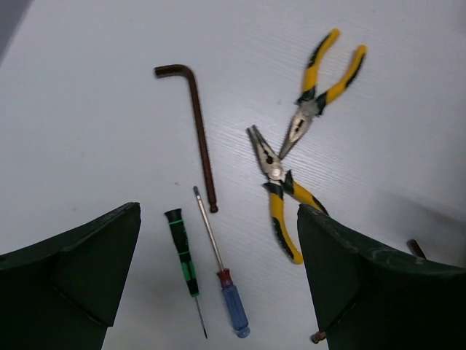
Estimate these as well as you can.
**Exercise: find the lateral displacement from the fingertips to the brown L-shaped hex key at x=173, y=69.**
Left 5.9 cm

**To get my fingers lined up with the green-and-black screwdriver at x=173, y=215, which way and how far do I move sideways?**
Left 5.4 cm

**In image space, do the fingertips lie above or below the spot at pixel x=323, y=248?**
Above

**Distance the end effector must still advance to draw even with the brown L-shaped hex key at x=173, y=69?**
Approx. 22.6 cm

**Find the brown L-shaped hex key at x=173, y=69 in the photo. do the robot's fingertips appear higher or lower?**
Lower

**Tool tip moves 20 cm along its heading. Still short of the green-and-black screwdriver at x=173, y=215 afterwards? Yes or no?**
No

